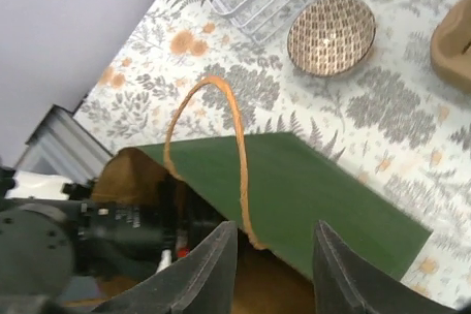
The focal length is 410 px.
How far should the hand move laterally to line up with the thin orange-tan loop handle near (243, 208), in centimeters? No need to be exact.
2 centimeters to the left
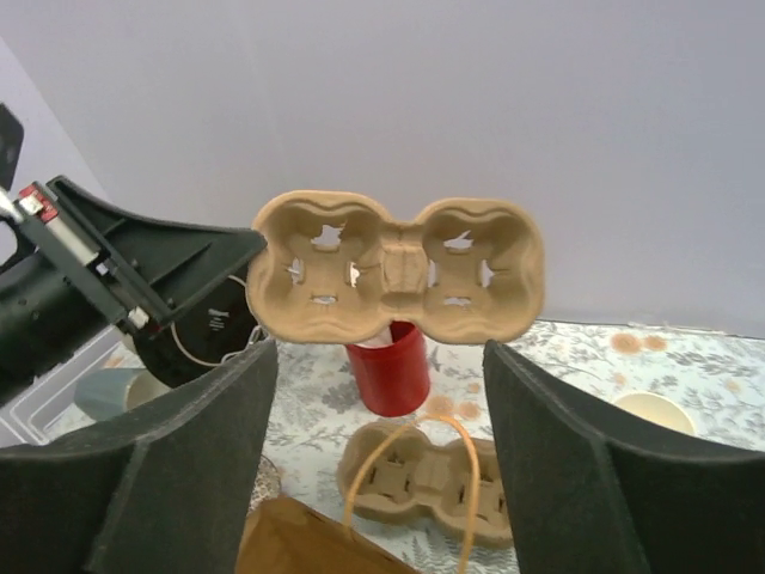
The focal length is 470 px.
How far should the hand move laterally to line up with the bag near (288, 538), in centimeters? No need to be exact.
7 centimeters to the left
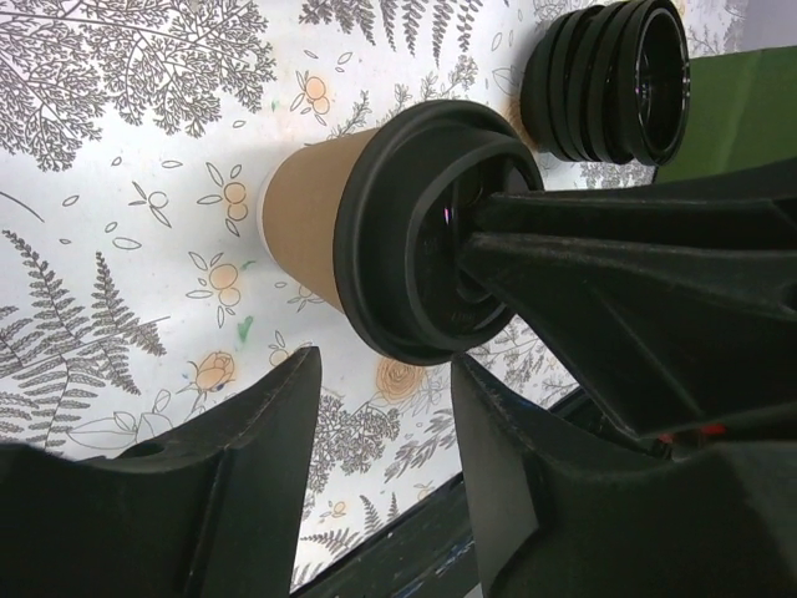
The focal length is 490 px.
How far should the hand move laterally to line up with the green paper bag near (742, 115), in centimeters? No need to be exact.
29 centimeters to the right
